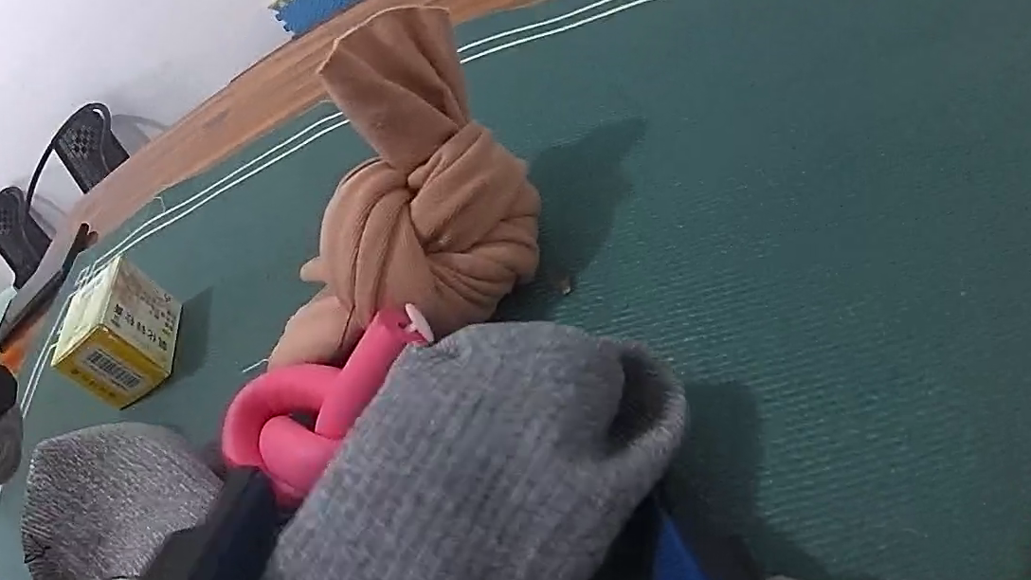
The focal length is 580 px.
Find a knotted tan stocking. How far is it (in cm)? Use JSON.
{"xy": [433, 215], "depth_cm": 14.9}
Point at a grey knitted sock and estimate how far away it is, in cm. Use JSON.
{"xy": [452, 547], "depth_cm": 8.8}
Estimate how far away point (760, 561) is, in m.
0.100
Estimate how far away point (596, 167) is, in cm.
19.0
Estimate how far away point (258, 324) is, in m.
0.234
